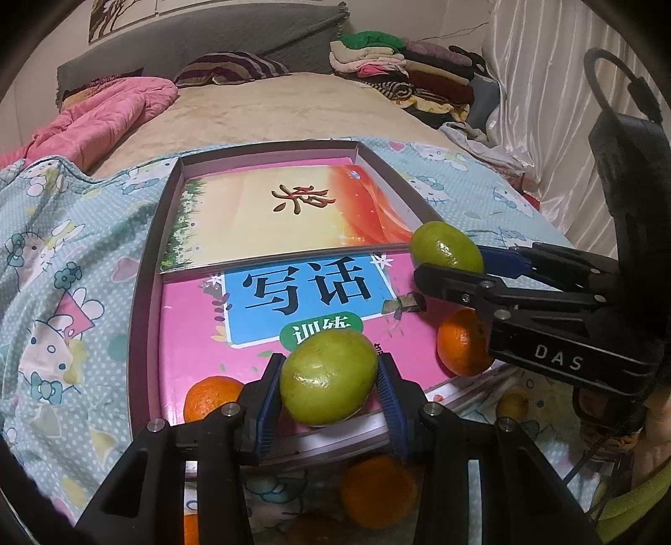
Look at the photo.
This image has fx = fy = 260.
[request] Locate a green fruit with one point.
[reply] (328, 377)
